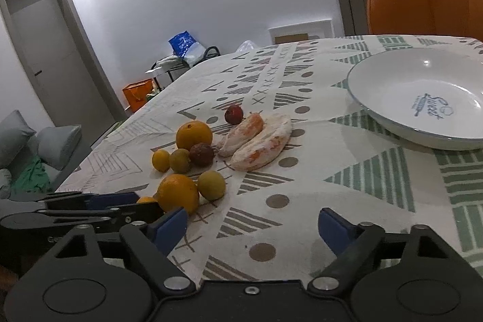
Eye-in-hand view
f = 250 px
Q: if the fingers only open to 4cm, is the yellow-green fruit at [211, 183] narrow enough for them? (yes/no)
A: Yes
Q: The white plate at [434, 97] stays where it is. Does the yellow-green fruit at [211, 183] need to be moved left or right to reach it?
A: Right
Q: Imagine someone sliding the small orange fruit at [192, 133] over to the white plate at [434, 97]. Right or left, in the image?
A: Right
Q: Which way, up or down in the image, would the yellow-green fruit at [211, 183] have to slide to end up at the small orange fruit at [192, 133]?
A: Up
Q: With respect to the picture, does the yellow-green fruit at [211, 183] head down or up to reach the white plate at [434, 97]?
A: Up
